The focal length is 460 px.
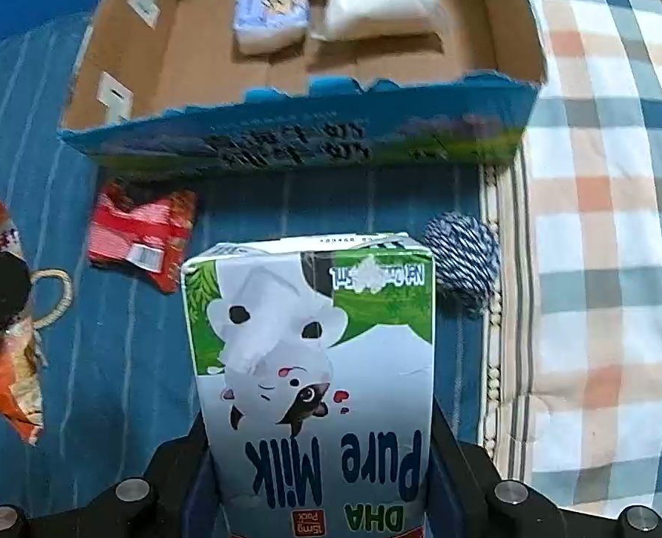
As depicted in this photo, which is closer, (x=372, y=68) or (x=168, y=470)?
(x=168, y=470)

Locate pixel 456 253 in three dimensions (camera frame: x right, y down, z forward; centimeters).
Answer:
(7.6, -1.0, 27.2)

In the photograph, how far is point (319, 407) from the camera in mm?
87

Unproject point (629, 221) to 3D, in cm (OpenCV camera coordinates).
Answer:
(22.3, -3.7, 29.0)

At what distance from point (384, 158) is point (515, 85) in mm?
121

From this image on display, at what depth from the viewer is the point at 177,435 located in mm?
325

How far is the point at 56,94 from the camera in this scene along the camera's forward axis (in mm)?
426

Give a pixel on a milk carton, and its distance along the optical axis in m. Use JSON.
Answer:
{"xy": [316, 375], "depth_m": 0.086}

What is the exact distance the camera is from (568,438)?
27.0 centimetres

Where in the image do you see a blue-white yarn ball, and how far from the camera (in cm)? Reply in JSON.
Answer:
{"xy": [461, 245], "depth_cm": 27.3}

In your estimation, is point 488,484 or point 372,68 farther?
point 372,68

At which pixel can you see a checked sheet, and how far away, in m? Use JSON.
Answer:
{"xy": [657, 197], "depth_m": 0.287}

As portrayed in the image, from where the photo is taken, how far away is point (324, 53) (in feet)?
1.214

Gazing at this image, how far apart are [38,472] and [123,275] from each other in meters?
0.213

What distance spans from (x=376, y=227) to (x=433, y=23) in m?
0.171

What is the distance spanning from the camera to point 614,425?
10.40 inches

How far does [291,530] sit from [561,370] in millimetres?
253

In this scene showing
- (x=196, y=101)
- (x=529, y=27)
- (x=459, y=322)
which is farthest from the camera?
(x=196, y=101)

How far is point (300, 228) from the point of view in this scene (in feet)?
1.122

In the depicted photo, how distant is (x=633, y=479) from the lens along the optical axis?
9.88 inches
